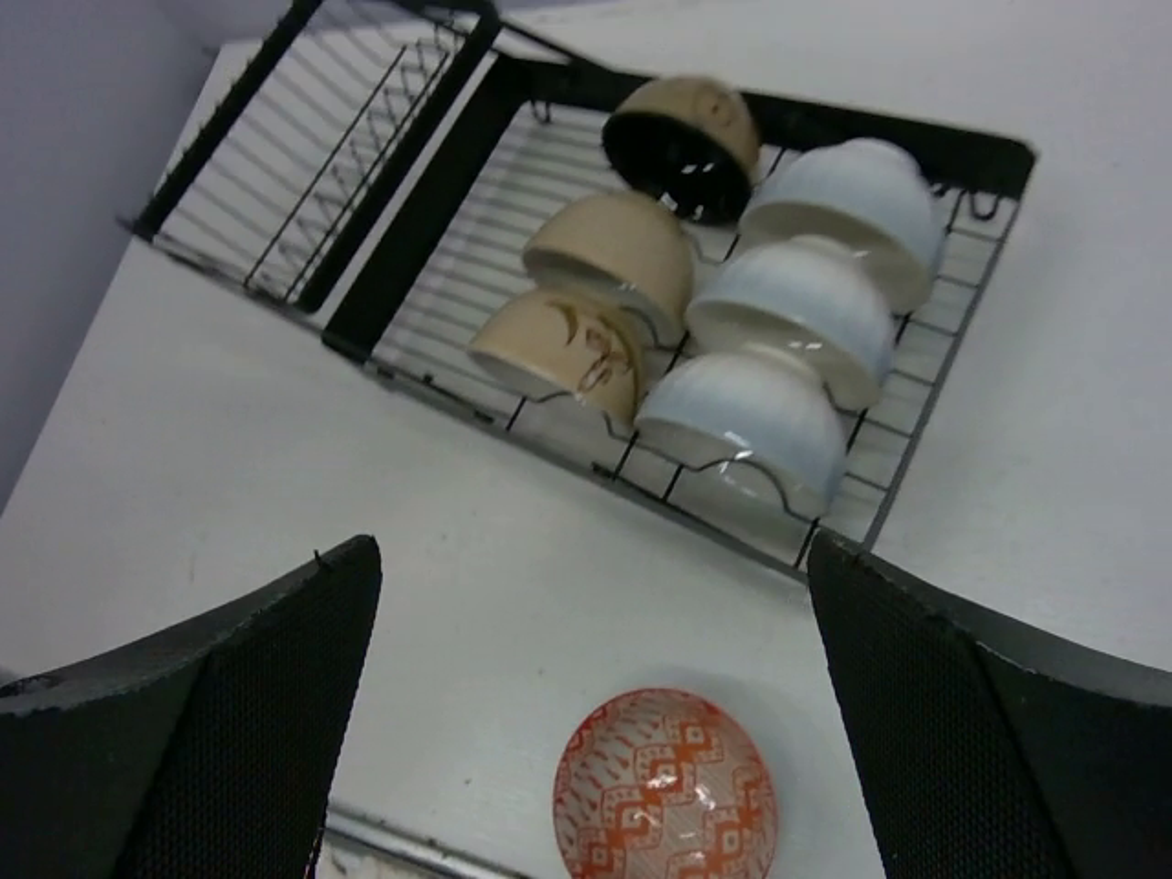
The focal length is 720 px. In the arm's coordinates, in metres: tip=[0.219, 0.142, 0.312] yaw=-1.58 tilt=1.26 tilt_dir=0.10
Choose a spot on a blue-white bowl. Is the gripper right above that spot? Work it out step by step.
Blue-white bowl: at (861, 193)
Where the gripper would land: (771, 659)
Offset right in the picture: about 0.079 m
Offset up in the picture: about 0.225 m
Picture right, in the arm's axes = (cos(yaw), sin(yaw)) = (cos(-1.58), sin(-1.58)) = (-0.009, -1.000)
Picture up, in the arm's axes = (-sin(yaw), cos(yaw)) = (1.000, -0.009)
Move = offset right * picture right + offset up * picture up = 0.079 * (-0.009, -1.000) + 0.225 * (1.000, -0.009) = (0.224, -0.081) m
Target = tip + move = (0.219, 0.142) + (0.224, -0.081) = (0.443, 0.061) m
Distance to move = sqrt(0.224^2 + (-0.081)^2) = 0.238 m
Lined up (within 0.02 m)? 0.238 >= 0.02, so no
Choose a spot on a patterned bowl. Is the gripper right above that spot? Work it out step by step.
Patterned bowl: at (661, 788)
Where the gripper would land: (771, 659)
Offset right in the picture: about -0.065 m
Offset up in the picture: about -0.071 m
Picture right, in the arm's axes = (cos(yaw), sin(yaw)) = (cos(-1.58), sin(-1.58)) = (-0.009, -1.000)
Picture up, in the arm's axes = (-sin(yaw), cos(yaw)) = (1.000, -0.009)
Move = offset right * picture right + offset up * picture up = -0.065 * (-0.009, -1.000) + (-0.071) * (1.000, -0.009) = (-0.070, 0.066) m
Target = tip + move = (0.219, 0.142) + (-0.070, 0.066) = (0.149, 0.208) m
Distance to move = sqrt((-0.070)^2 + 0.066^2) = 0.096 m
Lined up (within 0.02 m)? 0.096 >= 0.02, so no
